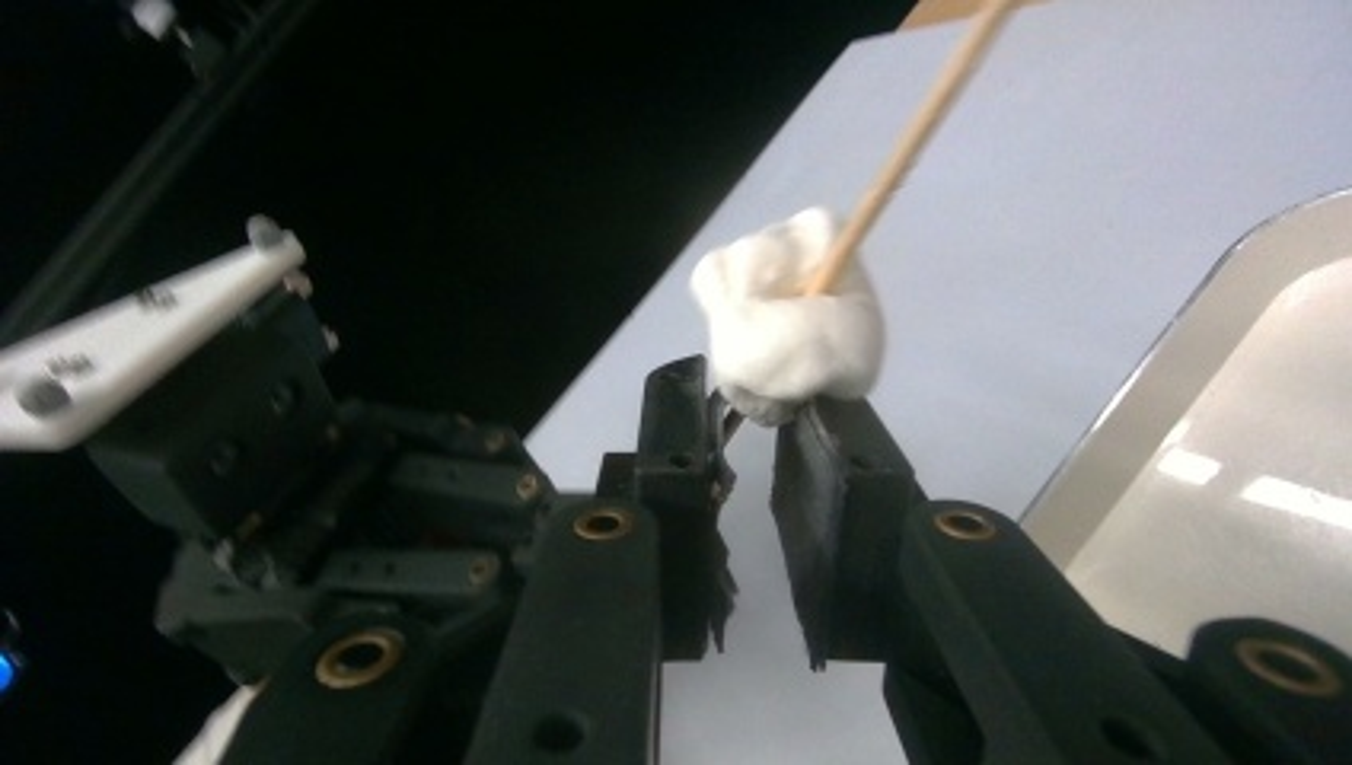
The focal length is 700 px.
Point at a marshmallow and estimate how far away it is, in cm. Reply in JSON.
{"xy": [795, 345], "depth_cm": 8.9}
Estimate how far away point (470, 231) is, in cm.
99.9
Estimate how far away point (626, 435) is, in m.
0.395
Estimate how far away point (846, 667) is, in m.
0.216
